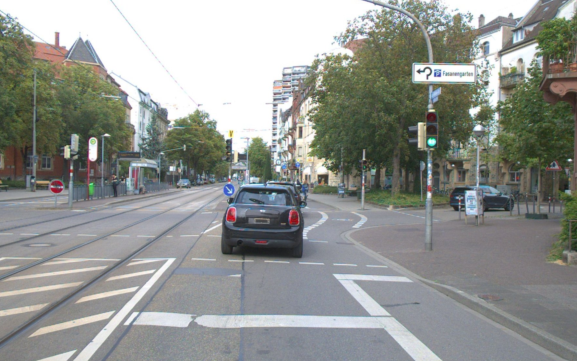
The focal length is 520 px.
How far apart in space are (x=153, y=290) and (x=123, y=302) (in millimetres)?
746

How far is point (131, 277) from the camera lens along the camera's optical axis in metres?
7.97

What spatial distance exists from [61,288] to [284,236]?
4156 millimetres

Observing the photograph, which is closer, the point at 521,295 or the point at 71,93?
the point at 521,295

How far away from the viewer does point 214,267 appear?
9231mm

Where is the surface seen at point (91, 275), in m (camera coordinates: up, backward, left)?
(-1.43, -8.32, 3.13)

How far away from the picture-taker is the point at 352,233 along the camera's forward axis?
17023mm

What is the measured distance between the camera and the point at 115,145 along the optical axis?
70083mm

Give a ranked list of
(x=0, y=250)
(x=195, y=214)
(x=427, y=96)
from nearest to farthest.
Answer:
(x=0, y=250) < (x=195, y=214) < (x=427, y=96)

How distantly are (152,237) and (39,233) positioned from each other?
3054mm

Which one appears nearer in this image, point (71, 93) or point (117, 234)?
point (117, 234)

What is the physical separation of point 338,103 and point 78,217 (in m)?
17.3

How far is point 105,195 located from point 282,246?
28.2 meters

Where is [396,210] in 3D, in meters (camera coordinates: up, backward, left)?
(-1.58, -28.76, -5.94)

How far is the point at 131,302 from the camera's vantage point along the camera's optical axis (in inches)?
254

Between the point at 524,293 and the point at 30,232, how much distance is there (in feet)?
40.8

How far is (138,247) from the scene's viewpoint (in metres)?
11.8

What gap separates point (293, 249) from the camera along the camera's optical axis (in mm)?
10503

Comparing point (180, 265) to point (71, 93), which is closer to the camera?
point (180, 265)

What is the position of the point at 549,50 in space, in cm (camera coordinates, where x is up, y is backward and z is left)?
(384, -1623, -811)

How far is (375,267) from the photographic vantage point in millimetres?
9981

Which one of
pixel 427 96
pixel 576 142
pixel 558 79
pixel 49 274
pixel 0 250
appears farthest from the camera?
pixel 427 96

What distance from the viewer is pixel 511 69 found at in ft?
181
